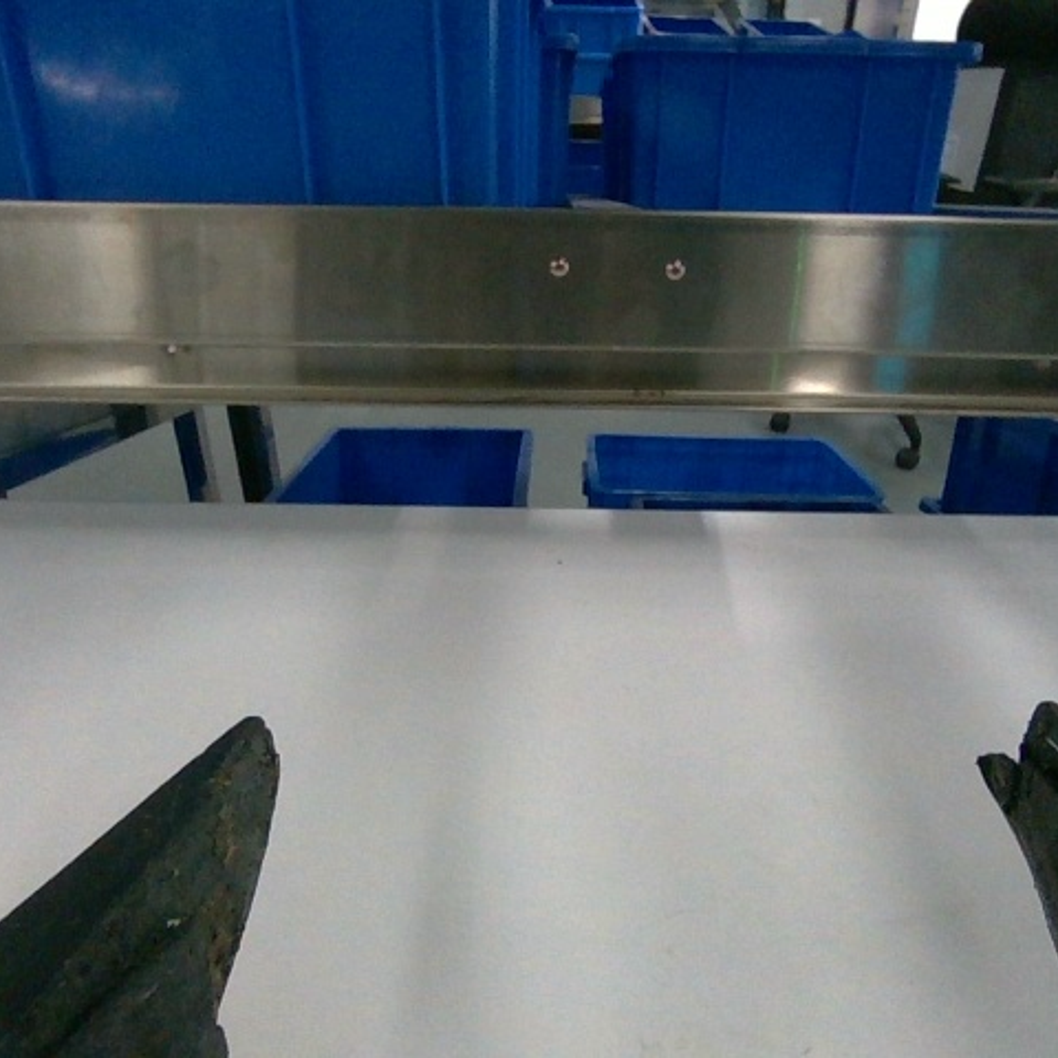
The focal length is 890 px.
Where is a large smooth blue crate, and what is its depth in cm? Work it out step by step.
Pixel: (754, 100)
Endpoints: (606, 118), (946, 125)
Apparent span = √((946 − 606)² + (125 − 118)²) = 340 px
Real span ≈ 33.6 cm
Depth = focal length × real span ÷ apparent span = 890 × 33.6 ÷ 340 = 88.0 cm
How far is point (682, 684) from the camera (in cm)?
41.6
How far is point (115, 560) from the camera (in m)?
0.499
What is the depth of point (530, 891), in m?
0.317
